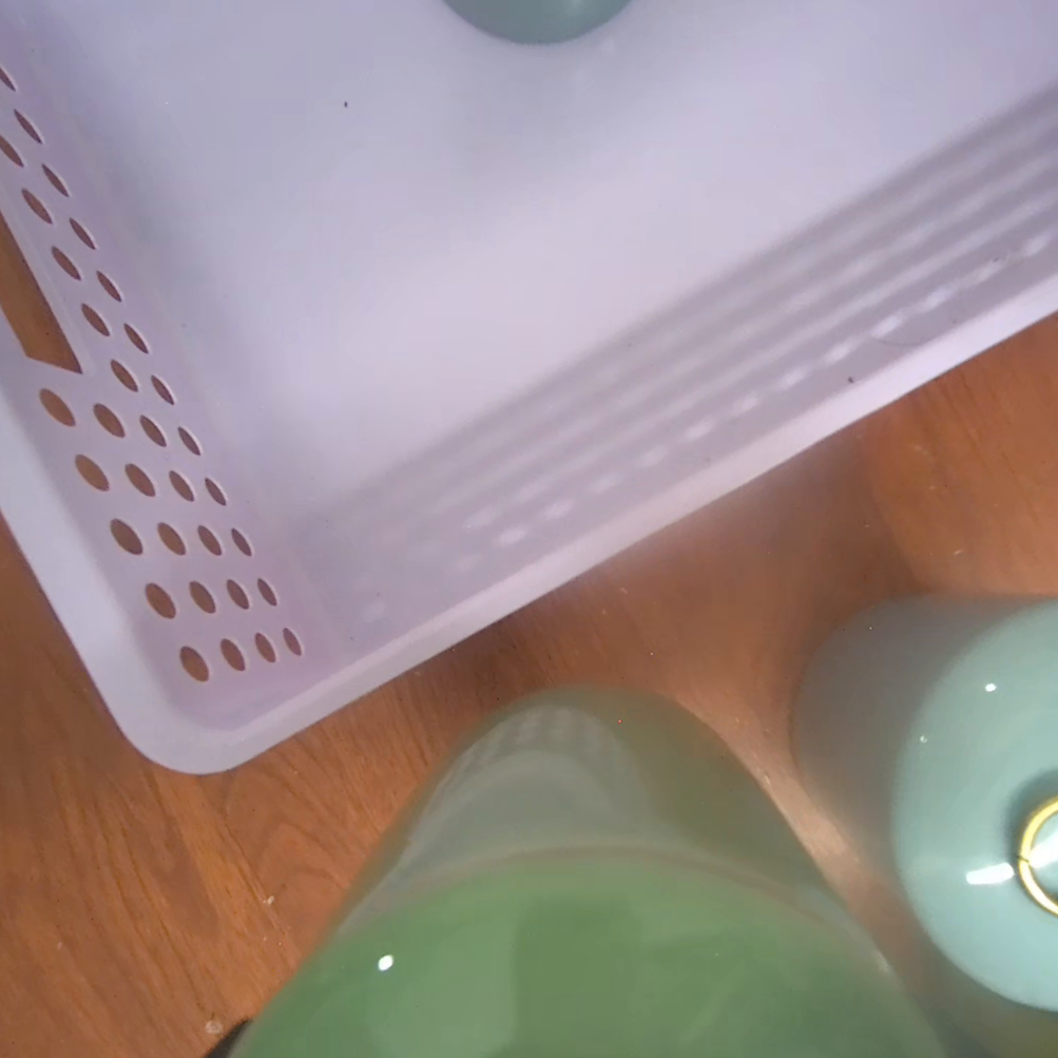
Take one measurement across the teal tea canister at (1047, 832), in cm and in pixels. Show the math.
True span ≈ 7.6 cm
Edge pixels: (1046, 599), (1049, 1009)
Span in pixels = √((1049 - 1046)² + (1009 - 599)²) = 410 px
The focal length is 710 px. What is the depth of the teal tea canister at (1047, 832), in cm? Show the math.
Distance from the camera = focal length × true span / span in pixels = 710 × 7.6 / 410 = 13.2 cm
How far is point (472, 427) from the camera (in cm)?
22.1
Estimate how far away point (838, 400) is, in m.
0.137
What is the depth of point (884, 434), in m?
0.220
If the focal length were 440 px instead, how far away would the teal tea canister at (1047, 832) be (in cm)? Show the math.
Distance from the camera = focal length × true span / span in pixels = 440 × 7.6 / 410 = 8.2 cm
